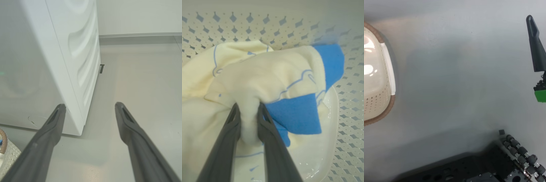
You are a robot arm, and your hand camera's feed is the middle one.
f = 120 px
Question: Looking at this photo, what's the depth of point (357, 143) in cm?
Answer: 16.4 cm

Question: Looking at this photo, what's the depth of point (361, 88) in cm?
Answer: 14.6 cm

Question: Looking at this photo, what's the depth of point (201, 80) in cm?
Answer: 13.5 cm

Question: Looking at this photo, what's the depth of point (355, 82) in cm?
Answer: 14.8 cm

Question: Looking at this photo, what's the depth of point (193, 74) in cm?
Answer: 13.2 cm

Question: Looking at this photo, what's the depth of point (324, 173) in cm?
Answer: 18.8 cm

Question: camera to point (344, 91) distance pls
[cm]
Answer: 16.6 cm

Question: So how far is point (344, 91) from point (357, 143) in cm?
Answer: 6.4 cm

